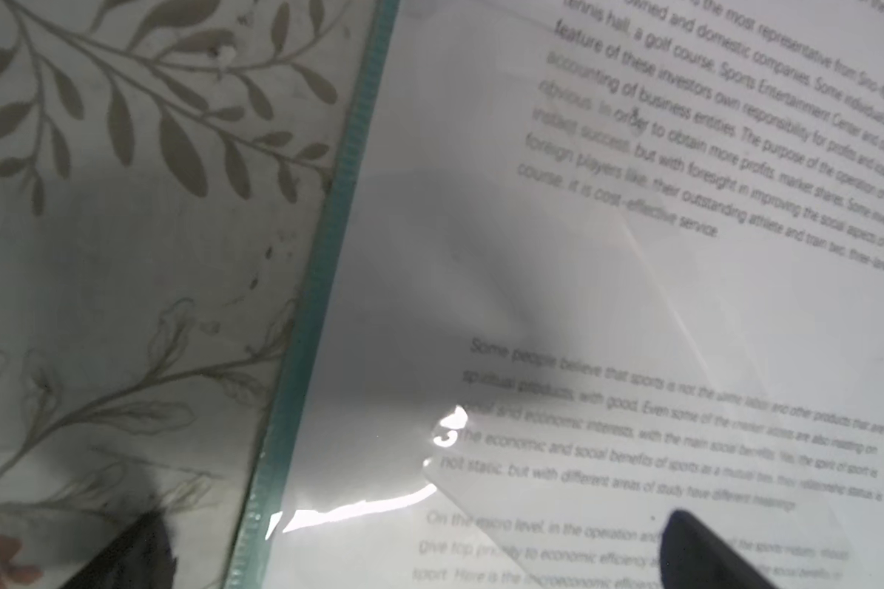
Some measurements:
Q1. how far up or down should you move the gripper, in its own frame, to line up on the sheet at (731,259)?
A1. Move the gripper 3.2 cm up.

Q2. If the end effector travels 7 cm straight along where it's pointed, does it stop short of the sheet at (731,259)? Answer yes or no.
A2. no

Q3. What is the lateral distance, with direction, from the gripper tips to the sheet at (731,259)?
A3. Should be 8.0 cm right.

